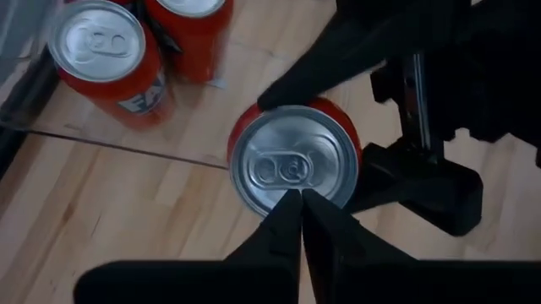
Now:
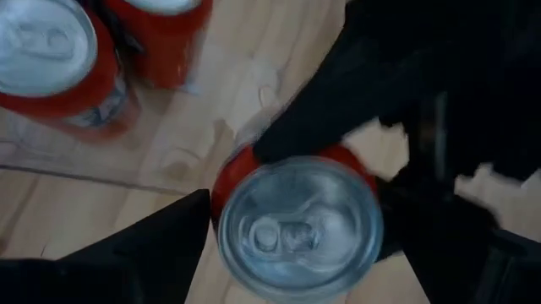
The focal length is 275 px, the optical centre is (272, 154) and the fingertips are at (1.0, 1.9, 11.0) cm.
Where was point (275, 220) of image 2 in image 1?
[274, 155]
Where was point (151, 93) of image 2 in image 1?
[185, 90]
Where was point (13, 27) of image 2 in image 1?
[90, 34]
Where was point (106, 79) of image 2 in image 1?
[151, 71]
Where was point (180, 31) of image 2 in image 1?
[207, 32]
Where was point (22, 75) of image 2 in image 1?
[94, 68]
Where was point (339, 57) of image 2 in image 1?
[331, 32]
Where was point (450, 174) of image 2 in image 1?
[435, 143]
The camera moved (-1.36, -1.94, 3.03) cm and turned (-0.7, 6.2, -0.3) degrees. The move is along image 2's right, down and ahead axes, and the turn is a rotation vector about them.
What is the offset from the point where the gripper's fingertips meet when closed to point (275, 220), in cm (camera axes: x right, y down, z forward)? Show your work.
Same point in image 1: (274, 155)
Lens distortion: small
Without the rotation = (274, 155) rotated by (0.7, -6.2, 0.3) degrees = (244, 152)
Disparity in y = 152 − 220 = -68 px
Pixels from centre = 152 − 154 = -2 px
Depth = (focal length × move down − pixels from centre × move ahead) / disparity = (275 × (-1.94) − (-2) × 3.03) / (-68) = (-533.5 − (-6.06)) / (-68) = -527.44 / (-68) = 7.8 cm
Right of the camera = (x − centre x) × depth / focal length = (275 − 272) × 7.8 / 275 = 0.1 cm
Down from the camera = (y − centre y) × depth / focal length = (220 − 154) × 7.8 / 275 = 1.9 cm
Offset = (right, down, depth) − fingertips = (0.1, 1.9, 7.8) − (1.0, 1.9, 11.0) = (-0.9, 0.0, -3.2) cm
If I closed now, would that point be between the fingertips? maybe
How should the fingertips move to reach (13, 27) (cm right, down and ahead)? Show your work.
Same point in image 1: (90, 34)
Lens distortion: small, but the parallax is too slight for a reliable depth
Depth ≈ 11.6 cm
Right of the camera = (x − centre x) × depth / focal length = (13 − 272) × 11.6 / 275 = -10.9 cm
Down from the camera = (y − centre y) × depth / focal length = (27 − 154) × 11.6 / 275 = -5.4 cm
Offset = (right, down, depth) − fingertips = (-10.9, -5.4, 11.6) − (1.0, 1.9, 11.0) = (-11.9, -7.3, 0.6) cm
If I closed now, would that point be between the fingertips? no
